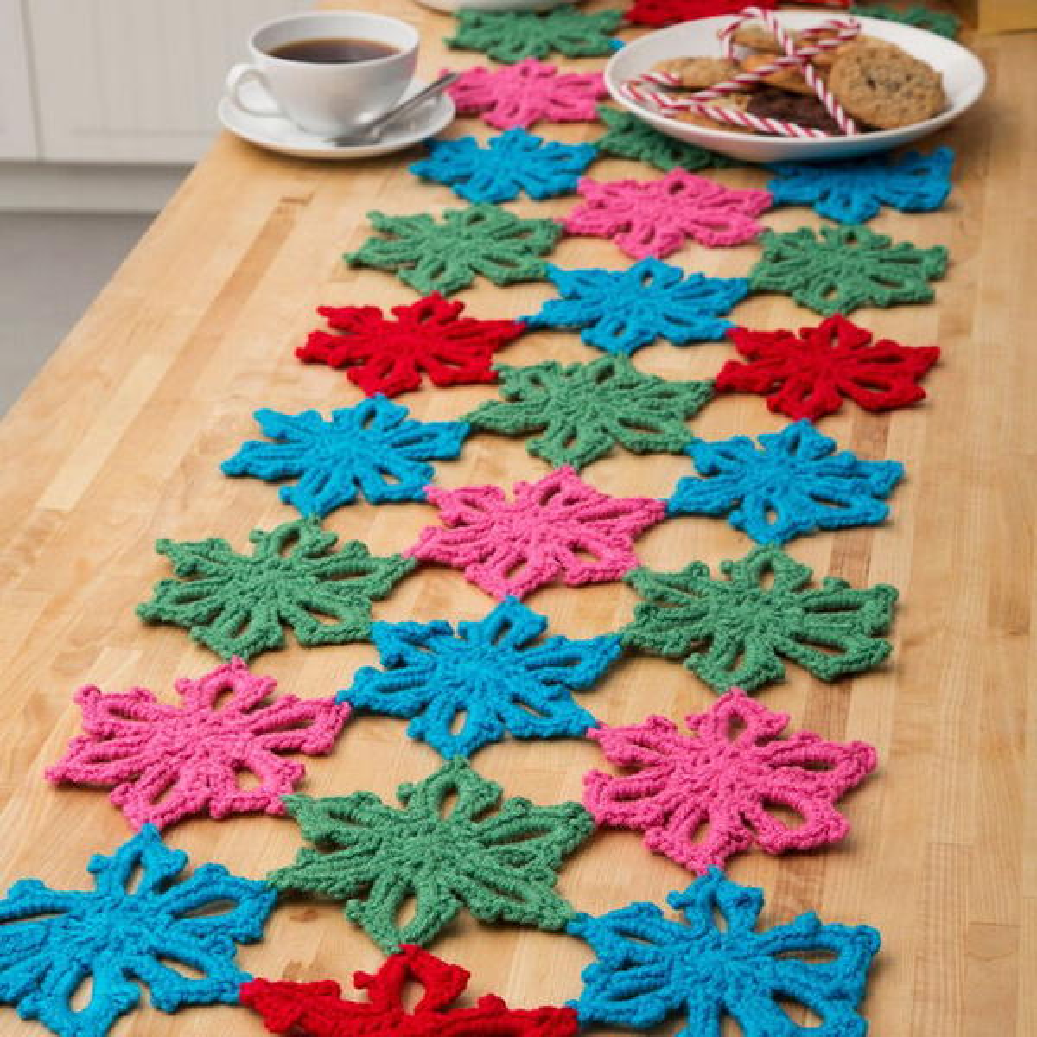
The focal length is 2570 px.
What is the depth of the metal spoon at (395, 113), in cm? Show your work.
Opposite edges: (339, 146), (459, 75)
Physical span across the view ~ 8.8 cm
Span in the image = sqrt((459 - 339)**2 + (146 - 75)**2) = 139 px
Depth = focal length * physical span / span in the image = 2570 * 8.8 / 139 = 162.7 cm
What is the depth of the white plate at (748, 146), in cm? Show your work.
Opposite edges: (604, 84), (986, 84)
Physical span across the view ~ 24.6 cm
Span in the image = 986 - 604 = 382 px
Depth = focal length * physical span / span in the image = 2570 * 24.6 / 382 = 165.5 cm
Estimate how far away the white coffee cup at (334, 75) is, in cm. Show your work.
Opposite edges: (227, 75), (414, 73)
Physical span across the view ~ 11.7 cm
Span in the image = sqrt((414 - 227)**2 + (75 - 73)**2) = 187 px
Depth = focal length * physical span / span in the image = 2570 * 11.7 / 187 = 160.8 cm
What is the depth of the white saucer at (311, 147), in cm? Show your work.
Opposite edges: (218, 108), (452, 123)
Physical span across the view ~ 14.9 cm
Span in the image = sqrt((452 - 218)**2 + (123 - 108)**2) = 234 px
Depth = focal length * physical span / span in the image = 2570 * 14.9 / 234 = 163.6 cm
